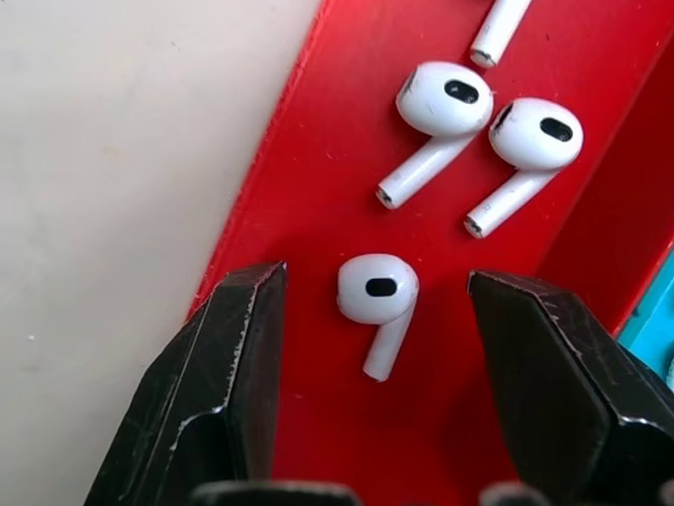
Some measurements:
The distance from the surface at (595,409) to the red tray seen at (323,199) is 2.5 in.
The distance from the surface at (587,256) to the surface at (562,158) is 0.8 in.
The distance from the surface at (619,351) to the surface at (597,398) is 0.4 in.
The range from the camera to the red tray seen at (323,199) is 4.2 in.
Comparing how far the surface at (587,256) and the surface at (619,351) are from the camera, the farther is the surface at (587,256).
